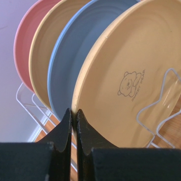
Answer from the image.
Q: Let me know whether the cream-tan plate @ (x=43, y=56) is farther from the camera than 500 mm. Answer in JSON.
A: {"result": false}
Q: So which is further, pixel (x=38, y=32) or the pink plate @ (x=22, y=48)? Answer in JSON.
A: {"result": "pink plate @ (x=22, y=48)"}
Q: How far from the camera would you say the pale yellow plate @ (x=136, y=75) is? I need it in mm. Answer in JSON.
A: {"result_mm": 179}
